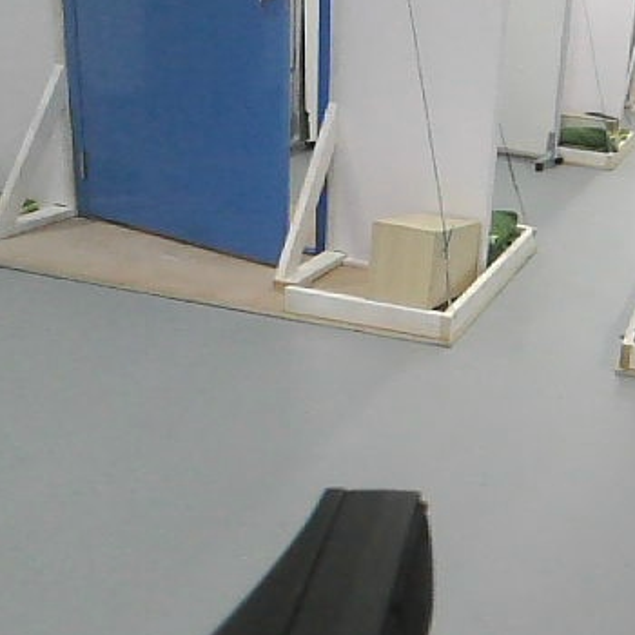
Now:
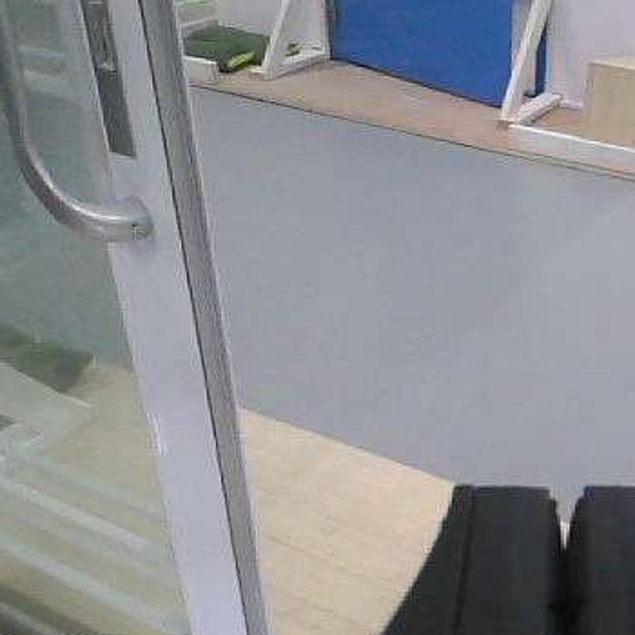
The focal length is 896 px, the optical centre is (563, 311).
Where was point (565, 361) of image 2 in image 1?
hidden
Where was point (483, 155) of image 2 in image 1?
[255, 320]
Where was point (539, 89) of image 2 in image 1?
[320, 247]
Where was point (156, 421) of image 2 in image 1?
out of view
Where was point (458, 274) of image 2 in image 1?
[219, 465]
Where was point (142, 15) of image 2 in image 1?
out of view
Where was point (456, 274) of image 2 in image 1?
[217, 465]
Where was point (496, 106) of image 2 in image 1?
[271, 265]
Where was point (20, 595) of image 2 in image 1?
out of view
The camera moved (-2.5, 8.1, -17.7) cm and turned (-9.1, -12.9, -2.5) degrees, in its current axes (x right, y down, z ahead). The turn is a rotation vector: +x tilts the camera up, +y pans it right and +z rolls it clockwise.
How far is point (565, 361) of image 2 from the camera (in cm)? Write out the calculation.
In image 1: hidden, so can't triangulate
Depth ≈ 195.5 cm
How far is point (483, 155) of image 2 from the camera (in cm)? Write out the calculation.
In image 1: (255, 320)
Lens distortion: small
Without the rotation = (255, 320) rotated by (9.1, 12.9, 2.5) degrees = (469, 171)
Disparity in y = 171 - 155 = 16 px
Pixels from centre = 171 - 311 = -140 px
Depth = (focal length * move down - pixels from centre * move ahead) / disparity = (896 * 8.1 - (-140) * (-17.7)) / 16 = (7257.6 - 2478) / 16 = 4779.6 / 16 = 298.7 cm
